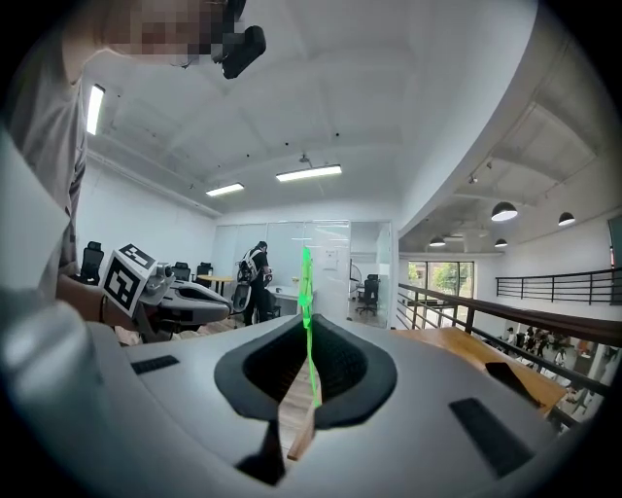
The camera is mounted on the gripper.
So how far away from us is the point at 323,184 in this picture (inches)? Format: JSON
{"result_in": 141.1}
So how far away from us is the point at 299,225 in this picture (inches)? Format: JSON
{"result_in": 141.0}
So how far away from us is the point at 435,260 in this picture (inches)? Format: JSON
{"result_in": 189.1}
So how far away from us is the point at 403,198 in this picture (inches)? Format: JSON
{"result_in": 100.8}
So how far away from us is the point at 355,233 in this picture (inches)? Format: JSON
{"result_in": 138.3}
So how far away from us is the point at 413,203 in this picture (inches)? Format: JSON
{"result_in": 81.6}
